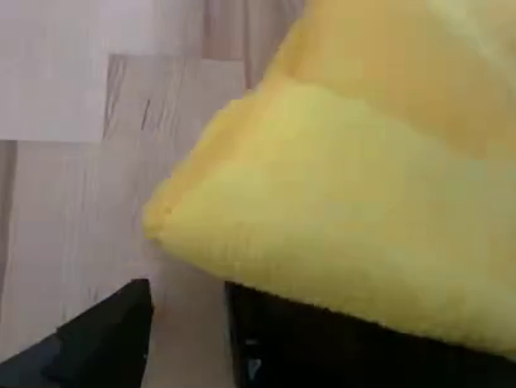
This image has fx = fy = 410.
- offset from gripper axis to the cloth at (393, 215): 3 centimetres to the right / 3 centimetres up
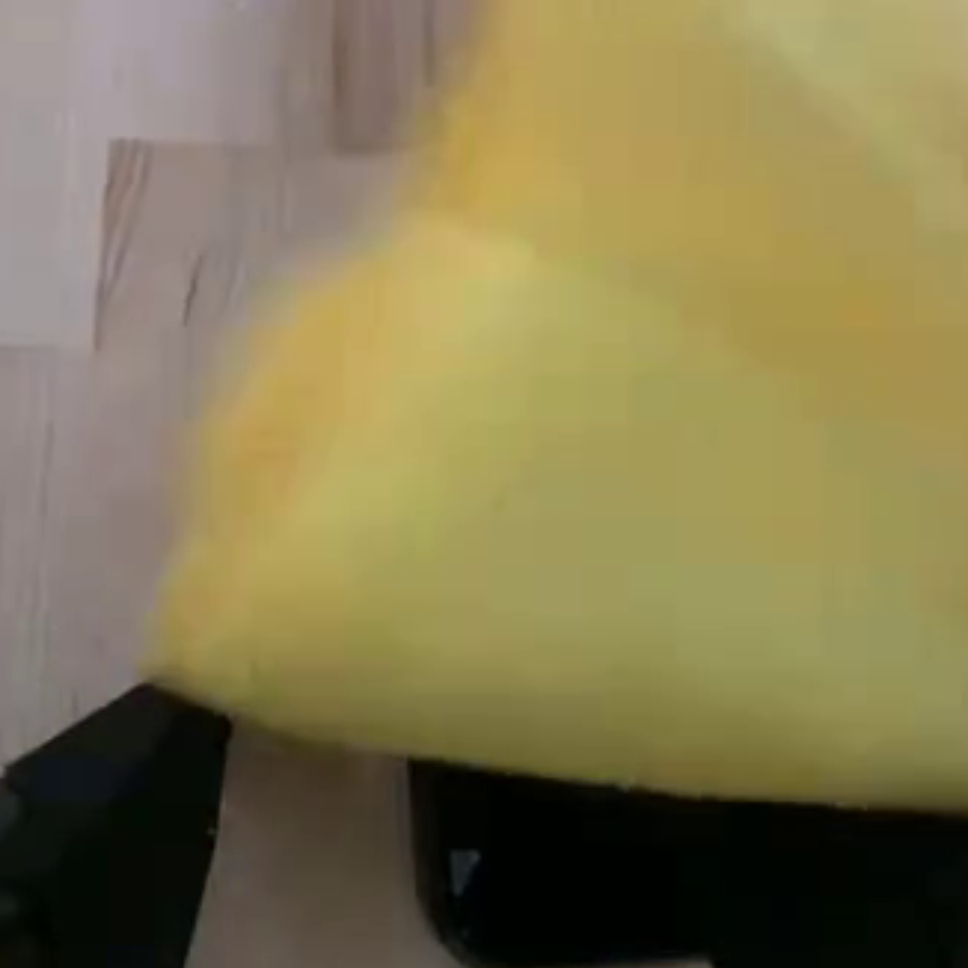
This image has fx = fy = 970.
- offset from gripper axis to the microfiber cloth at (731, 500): 2 centimetres to the right / 3 centimetres up
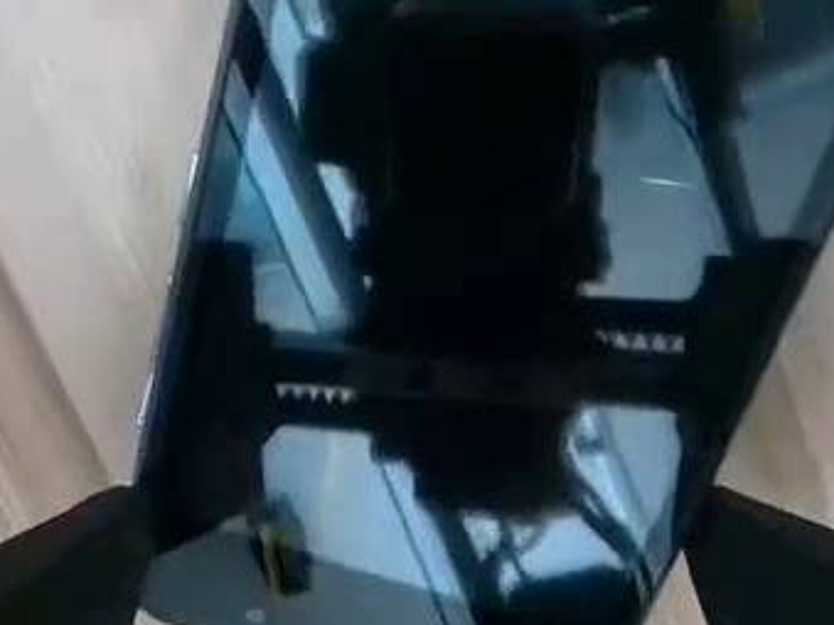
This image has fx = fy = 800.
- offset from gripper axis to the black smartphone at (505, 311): 1 centimetre to the right / 3 centimetres up
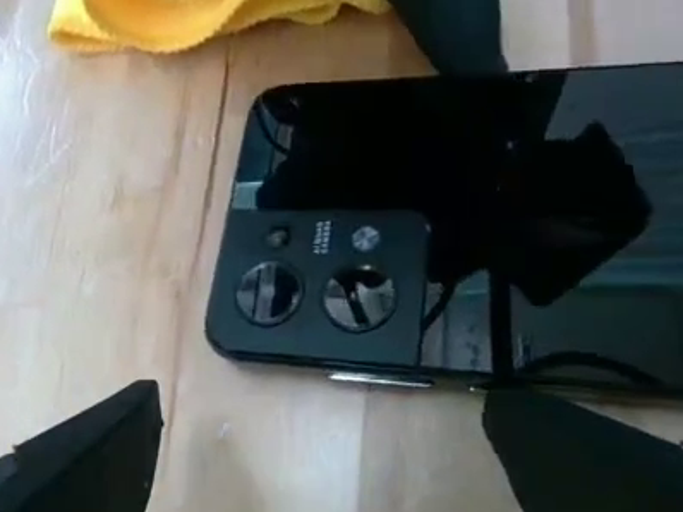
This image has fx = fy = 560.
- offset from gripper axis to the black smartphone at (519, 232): 4 centimetres to the right / 3 centimetres up
